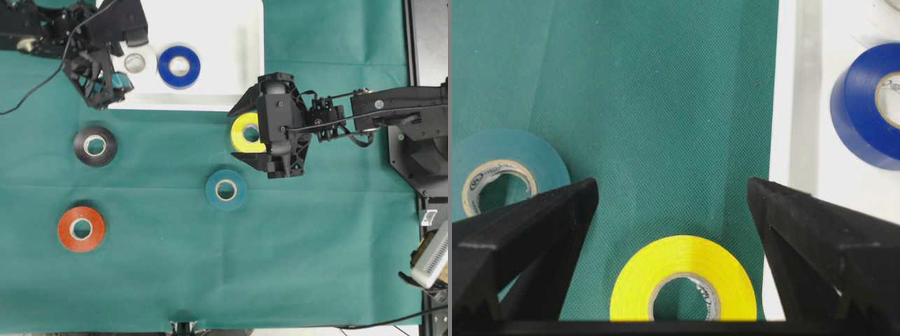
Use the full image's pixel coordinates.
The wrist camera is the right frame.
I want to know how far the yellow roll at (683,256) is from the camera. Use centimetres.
I'd say 23.1 cm.

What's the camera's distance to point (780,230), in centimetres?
That's 12.3 cm.

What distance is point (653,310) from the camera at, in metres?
Close to 0.240 m.

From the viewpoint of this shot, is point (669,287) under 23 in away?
yes

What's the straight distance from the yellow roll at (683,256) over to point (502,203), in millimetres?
It comes to 102 mm.

